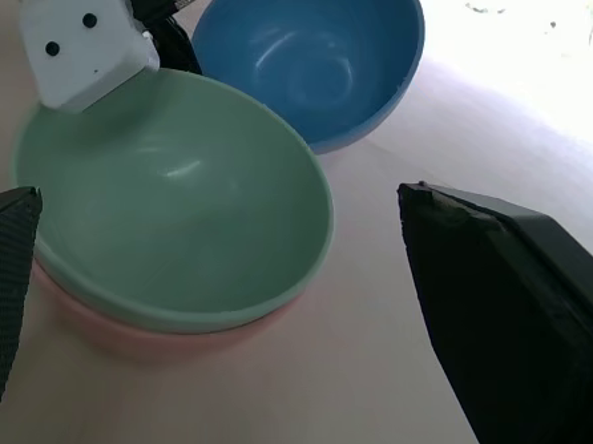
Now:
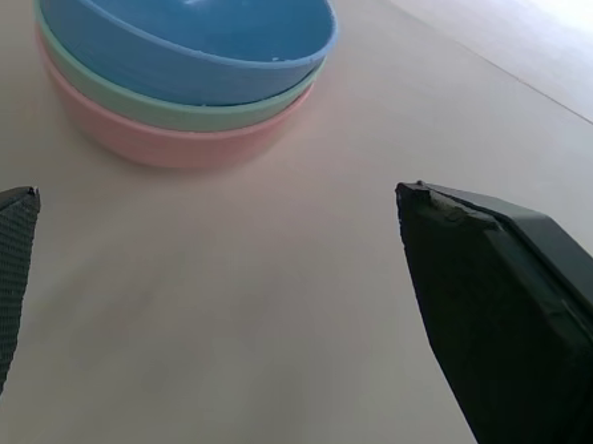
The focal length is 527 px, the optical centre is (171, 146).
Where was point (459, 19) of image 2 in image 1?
[414, 137]
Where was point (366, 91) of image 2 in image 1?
[350, 221]
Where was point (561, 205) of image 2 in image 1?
hidden
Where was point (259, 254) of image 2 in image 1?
[288, 434]
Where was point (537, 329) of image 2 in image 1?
on the gripper
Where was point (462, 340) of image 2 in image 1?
on the gripper
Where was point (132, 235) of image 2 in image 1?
[147, 430]
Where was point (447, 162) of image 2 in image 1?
hidden
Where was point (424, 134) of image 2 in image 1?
hidden
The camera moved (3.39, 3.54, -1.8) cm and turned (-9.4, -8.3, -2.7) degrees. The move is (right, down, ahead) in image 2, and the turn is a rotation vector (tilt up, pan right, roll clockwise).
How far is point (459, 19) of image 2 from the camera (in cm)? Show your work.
Match in image 1: (414, 137)
Lens distortion: small
Corrected for the turn = (414, 137) rotated by (9.4, 8.3, 2.7) degrees = (521, 60)
Shift in x = 521 - 459 = 62 px
Pixels from centre = 521 - 171 = 350 px
Depth = (focal length * move right - pixels from centre * move ahead) / shift = (527 * 3.39 - 350 * (-1.8)) / 62 = (1786.53 - (-630)) / 62 = 2416.53 / 62 = 39.0 cm
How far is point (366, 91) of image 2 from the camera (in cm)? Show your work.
Match in image 1: (350, 221)
Lens distortion: small
Corrected for the turn = (350, 221) rotated by (9.4, 8.3, 2.7) degrees = (436, 146)
Shift in x = 436 - 366 = 70 px
Pixels from centre = 436 - 171 = 265 px
Depth = (focal length * move right - pixels from centre * move ahead) / shift = (527 * 3.39 - 265 * (-1.8)) / 70 = (1786.53 - (-477)) / 70 = 2263.53 / 70 = 32.3 cm
